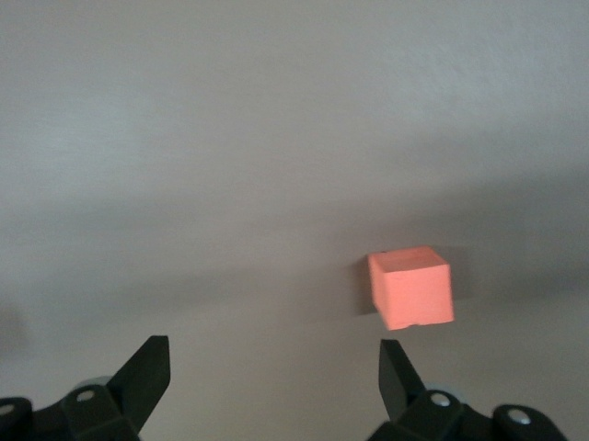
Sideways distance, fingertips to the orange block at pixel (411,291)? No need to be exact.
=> Right by 0.11 meters
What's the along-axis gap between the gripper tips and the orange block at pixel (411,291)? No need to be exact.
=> Approximately 0.16 meters
